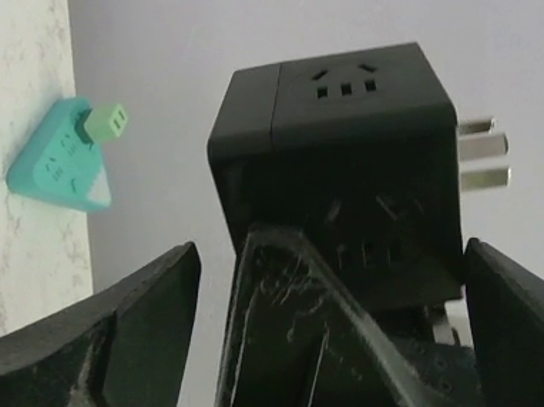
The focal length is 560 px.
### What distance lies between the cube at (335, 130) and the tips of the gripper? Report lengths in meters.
0.038

